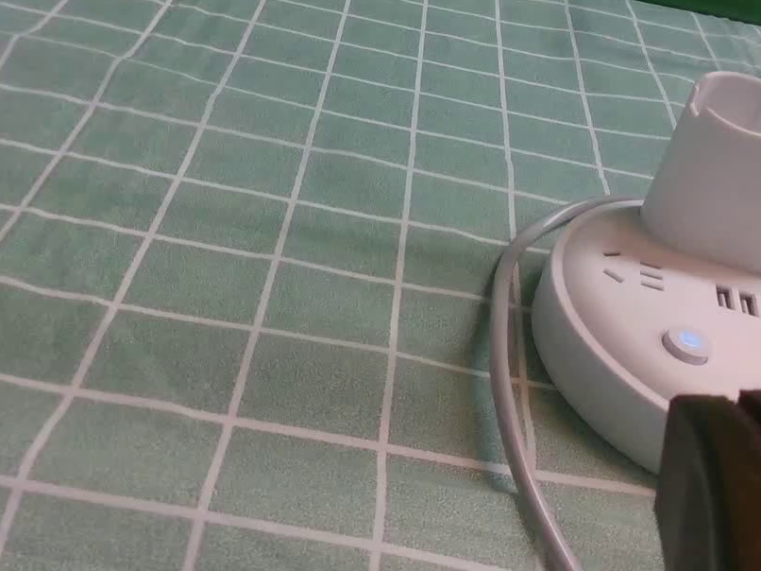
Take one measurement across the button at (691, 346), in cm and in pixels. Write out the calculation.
Physical size ≈ 1.6 cm
Edges: (664, 333), (708, 355)
Size in pixels = √((708 − 664)² + (355 − 333)²) = 49 px
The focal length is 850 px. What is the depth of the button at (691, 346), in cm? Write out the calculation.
Depth = focal length × physical size / size in pixels = 850 × 1.6 / 49 = 27.8 cm
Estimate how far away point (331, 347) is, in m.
0.300
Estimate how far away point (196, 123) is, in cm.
39.4
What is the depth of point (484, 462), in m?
0.274
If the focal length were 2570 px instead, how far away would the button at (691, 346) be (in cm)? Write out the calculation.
Depth = focal length × physical size / size in pixels = 2570 × 1.6 / 49 = 83.9 cm
